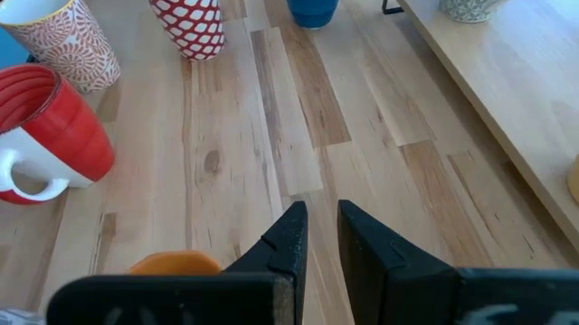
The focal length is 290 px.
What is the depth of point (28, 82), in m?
0.277
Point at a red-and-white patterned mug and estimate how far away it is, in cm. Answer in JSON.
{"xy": [52, 25], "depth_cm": 30.8}
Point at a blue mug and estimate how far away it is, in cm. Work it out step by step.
Location: (314, 14)
Edge pixels: (292, 14), (332, 14)
Apparent span = 332 - 292 = 40 px
True span ≈ 5.7 cm
Depth = focal length * true span / apparent span = 290 * 5.7 / 40 = 41.3 cm
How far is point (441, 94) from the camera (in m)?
0.347
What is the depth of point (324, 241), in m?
0.264
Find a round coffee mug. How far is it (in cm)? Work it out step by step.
Location: (55, 144)
Edge pixels: (56, 73), (56, 195)
Apparent span = 195 - 73 = 122 px
True span ≈ 10.9 cm
Depth = focal length * true span / apparent span = 290 * 10.9 / 122 = 25.9 cm
